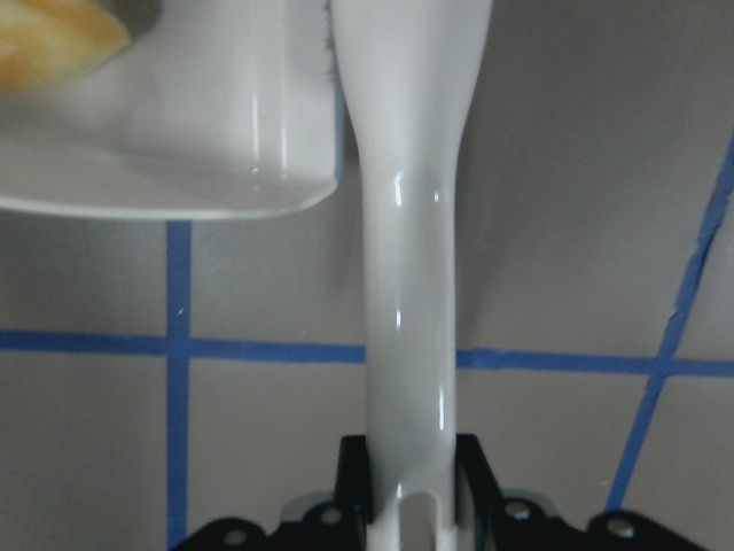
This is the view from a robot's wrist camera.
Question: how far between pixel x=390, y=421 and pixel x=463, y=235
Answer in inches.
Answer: About 4.7 in.

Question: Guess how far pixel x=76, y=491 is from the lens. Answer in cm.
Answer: About 25.4 cm.

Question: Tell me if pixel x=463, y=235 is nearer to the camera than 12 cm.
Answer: No.

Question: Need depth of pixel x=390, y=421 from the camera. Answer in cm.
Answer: About 13.2 cm.

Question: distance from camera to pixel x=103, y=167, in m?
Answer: About 0.199 m.

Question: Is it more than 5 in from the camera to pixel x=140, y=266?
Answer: Yes.

